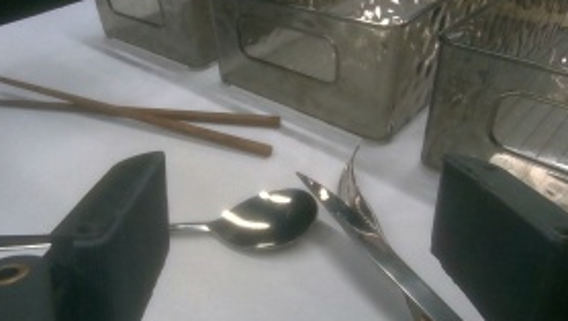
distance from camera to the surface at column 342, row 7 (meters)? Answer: about 0.461m
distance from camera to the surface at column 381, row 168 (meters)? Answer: about 0.261m
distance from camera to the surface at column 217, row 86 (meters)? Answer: about 0.349m
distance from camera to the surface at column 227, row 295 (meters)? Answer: about 0.196m
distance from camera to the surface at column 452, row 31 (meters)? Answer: about 0.223m
